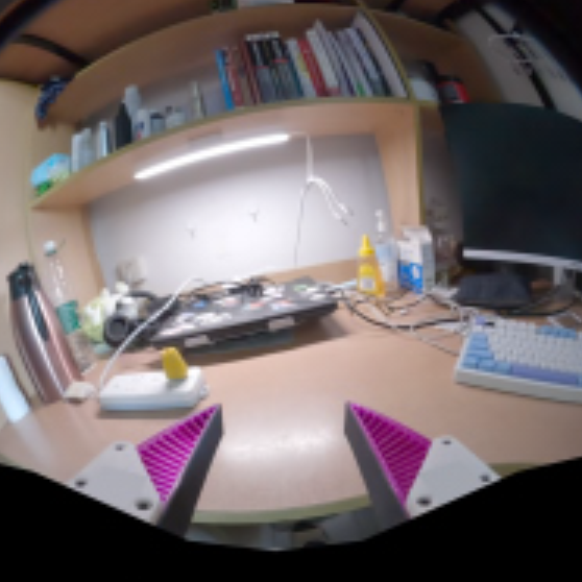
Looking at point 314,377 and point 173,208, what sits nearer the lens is point 314,377.
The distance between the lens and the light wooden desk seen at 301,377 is 379 millimetres.
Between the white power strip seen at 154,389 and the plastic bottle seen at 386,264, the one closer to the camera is the white power strip.
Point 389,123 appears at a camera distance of 578 millimetres.
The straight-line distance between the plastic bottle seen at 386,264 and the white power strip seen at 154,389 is 575 millimetres.
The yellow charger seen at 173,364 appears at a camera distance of 350 millimetres.
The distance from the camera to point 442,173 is 839 millimetres.
